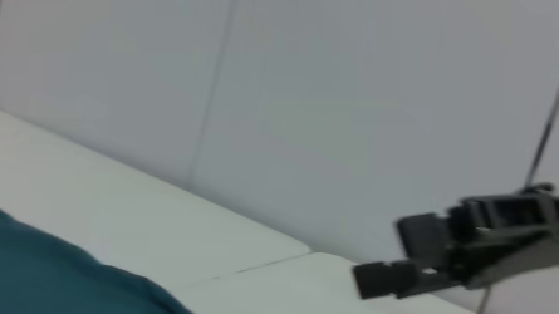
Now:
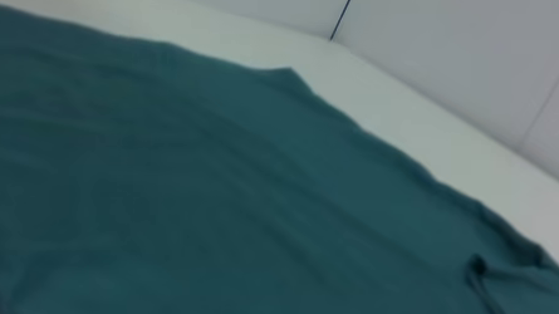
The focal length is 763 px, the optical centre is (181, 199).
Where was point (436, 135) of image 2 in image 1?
[102, 194]
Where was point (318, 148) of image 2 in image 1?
out of view
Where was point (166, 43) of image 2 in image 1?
out of view
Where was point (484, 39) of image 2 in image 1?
[130, 80]
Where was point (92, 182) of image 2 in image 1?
out of view
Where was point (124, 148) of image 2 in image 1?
out of view
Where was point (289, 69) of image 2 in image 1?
out of view
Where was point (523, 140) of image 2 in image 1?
[190, 174]
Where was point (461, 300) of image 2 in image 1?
out of view
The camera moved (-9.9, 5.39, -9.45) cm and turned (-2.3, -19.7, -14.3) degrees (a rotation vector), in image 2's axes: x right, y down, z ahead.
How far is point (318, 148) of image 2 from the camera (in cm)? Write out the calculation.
In image 1: out of view, so can't triangulate
Depth ≈ 69.8 cm
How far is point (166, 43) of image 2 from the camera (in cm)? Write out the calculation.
In image 1: out of view, so can't triangulate
Depth ≈ 82.6 cm
